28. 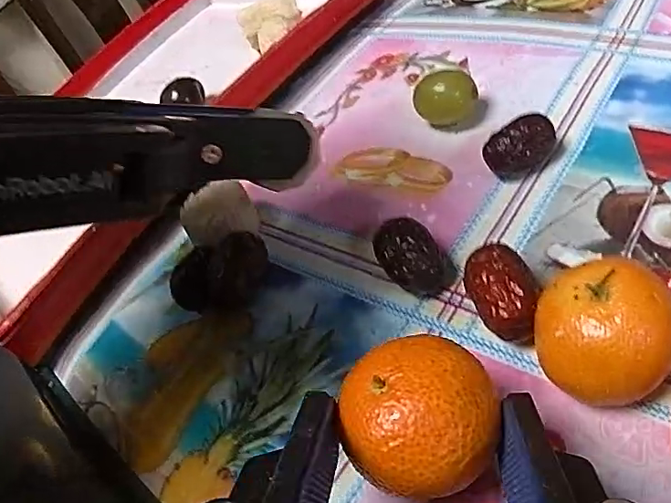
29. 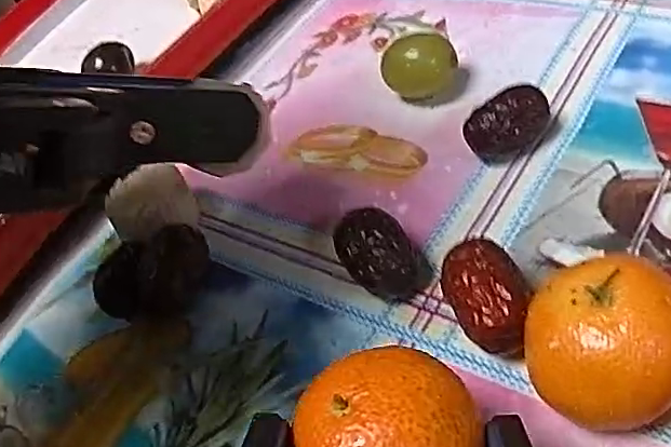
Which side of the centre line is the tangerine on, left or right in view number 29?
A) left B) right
B) right
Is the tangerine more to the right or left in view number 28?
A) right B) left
A) right
